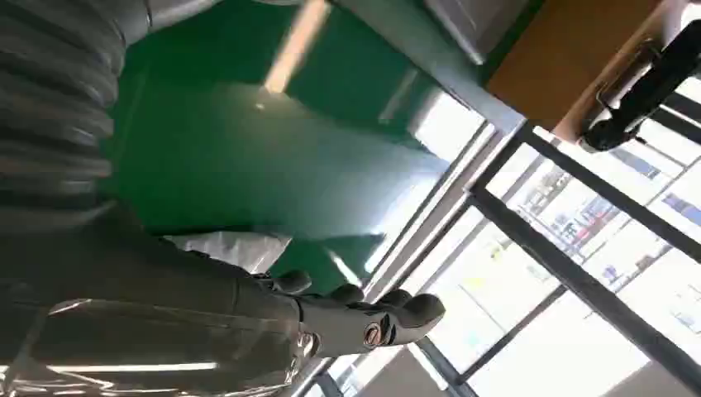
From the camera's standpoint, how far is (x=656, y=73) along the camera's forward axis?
533 mm

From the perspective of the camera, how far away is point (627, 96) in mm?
552

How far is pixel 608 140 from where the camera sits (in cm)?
56.0

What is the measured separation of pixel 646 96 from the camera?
535 mm

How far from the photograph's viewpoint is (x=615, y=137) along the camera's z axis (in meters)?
0.555

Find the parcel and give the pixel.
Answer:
[226,245]
